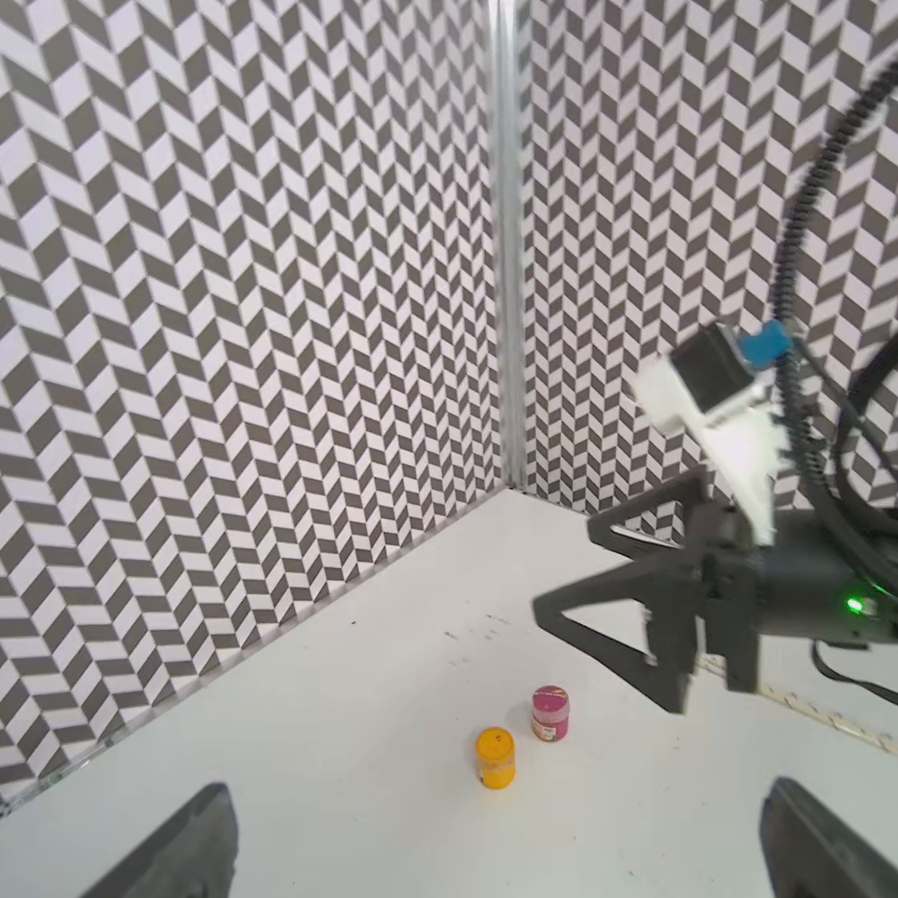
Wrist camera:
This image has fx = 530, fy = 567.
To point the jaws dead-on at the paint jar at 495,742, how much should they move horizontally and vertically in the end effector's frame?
1 inch right, 11 inches down
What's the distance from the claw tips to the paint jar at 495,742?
15 inches
